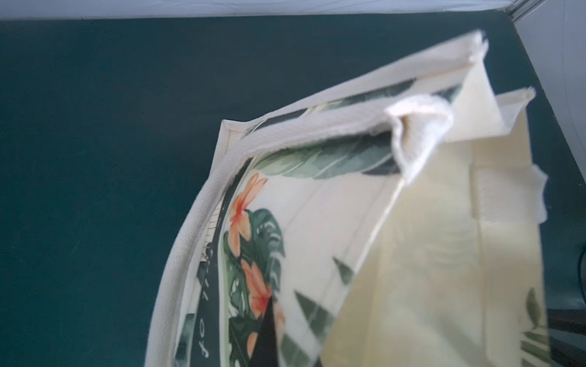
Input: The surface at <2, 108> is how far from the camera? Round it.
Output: Estimated at 30 cm.
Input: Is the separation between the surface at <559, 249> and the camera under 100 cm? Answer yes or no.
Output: Yes.
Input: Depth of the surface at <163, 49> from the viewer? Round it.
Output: Around 37 cm.
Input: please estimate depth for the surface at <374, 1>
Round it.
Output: Looks like 45 cm.
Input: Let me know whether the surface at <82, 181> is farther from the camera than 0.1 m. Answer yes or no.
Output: Yes.
